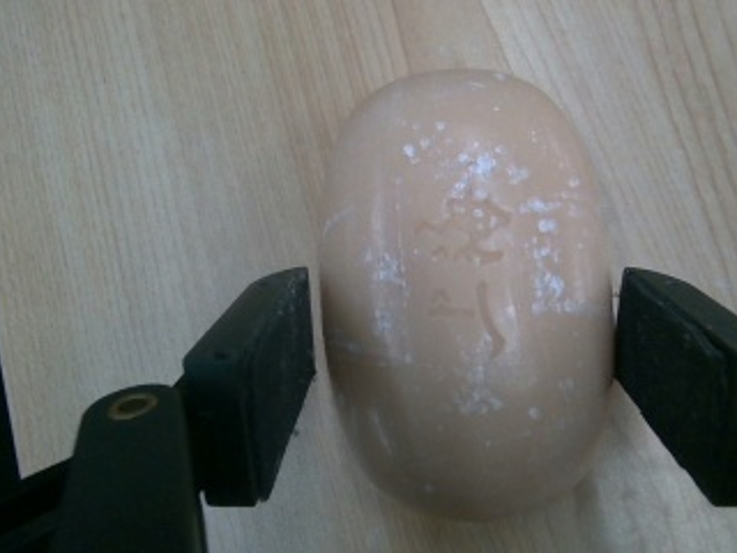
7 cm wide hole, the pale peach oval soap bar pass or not yes
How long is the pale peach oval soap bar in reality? End to end, the pale peach oval soap bar spans about 7.8 cm.
